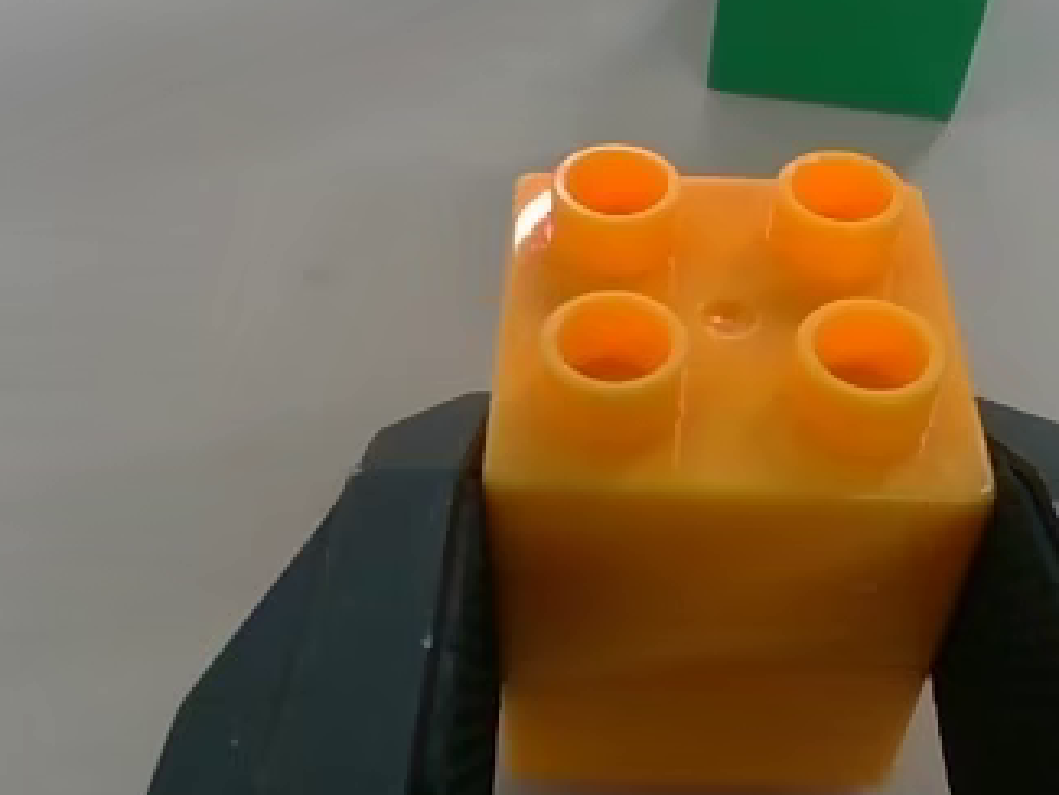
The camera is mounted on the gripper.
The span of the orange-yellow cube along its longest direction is 45 mm.
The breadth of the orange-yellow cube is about 30 mm.
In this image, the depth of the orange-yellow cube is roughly 77 mm.
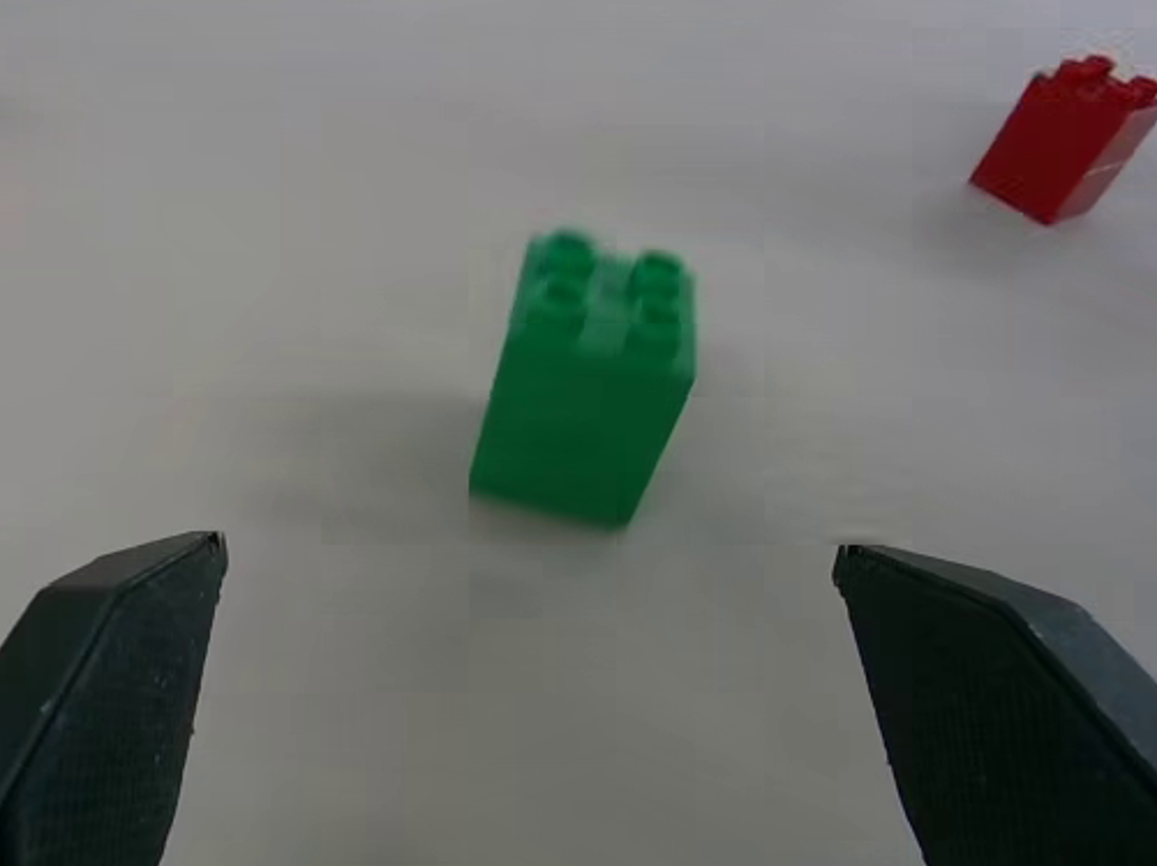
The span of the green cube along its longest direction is 46 mm.
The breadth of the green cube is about 30 mm.
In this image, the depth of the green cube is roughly 143 mm.
